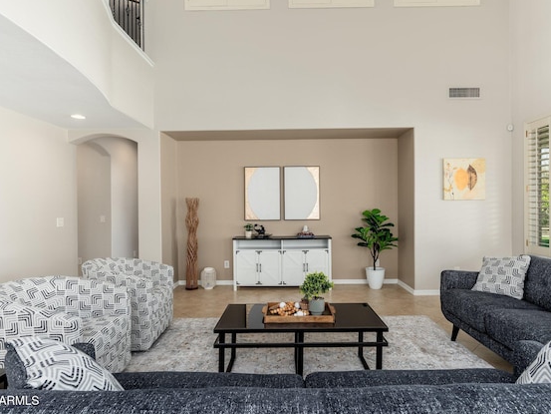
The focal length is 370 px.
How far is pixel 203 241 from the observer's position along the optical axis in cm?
639

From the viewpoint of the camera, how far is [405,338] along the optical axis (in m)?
3.55

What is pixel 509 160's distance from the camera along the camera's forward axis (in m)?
5.40

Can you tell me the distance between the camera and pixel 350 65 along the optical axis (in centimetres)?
550

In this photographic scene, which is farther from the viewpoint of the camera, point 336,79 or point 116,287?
point 336,79

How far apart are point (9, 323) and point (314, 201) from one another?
15.1 feet

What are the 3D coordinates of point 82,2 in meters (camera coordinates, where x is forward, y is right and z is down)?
(3.37, -1.73, -1.83)

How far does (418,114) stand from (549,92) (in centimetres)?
159

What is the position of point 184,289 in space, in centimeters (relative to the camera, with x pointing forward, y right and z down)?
(604, -147, 134)

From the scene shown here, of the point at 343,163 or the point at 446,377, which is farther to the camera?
the point at 343,163

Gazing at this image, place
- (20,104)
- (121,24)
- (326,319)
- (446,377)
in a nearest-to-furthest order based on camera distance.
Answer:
(446,377)
(326,319)
(20,104)
(121,24)

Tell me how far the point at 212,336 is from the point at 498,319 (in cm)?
253

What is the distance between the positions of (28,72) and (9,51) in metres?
0.46

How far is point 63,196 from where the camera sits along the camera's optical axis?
541cm

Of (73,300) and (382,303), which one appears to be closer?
(73,300)

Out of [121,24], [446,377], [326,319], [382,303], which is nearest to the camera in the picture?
[446,377]

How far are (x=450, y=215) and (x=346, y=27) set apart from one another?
3227 mm

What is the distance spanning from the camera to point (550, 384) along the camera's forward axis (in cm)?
100

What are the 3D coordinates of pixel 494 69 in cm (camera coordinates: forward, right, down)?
(539, 325, -204)

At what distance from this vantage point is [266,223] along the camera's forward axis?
6370mm

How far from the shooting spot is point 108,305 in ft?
9.83

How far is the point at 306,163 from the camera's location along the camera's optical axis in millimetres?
6311

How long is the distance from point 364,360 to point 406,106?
12.8 ft
